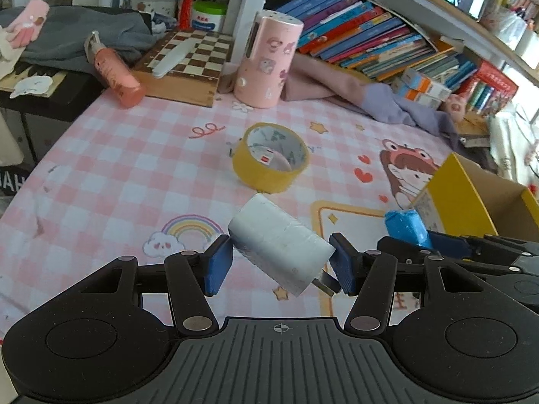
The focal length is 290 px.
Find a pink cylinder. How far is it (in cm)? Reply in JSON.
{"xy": [276, 31], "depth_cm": 39.7}
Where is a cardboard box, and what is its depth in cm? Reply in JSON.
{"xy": [465, 199], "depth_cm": 30.0}
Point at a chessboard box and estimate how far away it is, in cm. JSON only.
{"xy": [193, 80], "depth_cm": 40.7}
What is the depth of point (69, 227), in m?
0.22
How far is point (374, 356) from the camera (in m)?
0.05
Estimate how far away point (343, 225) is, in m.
0.34
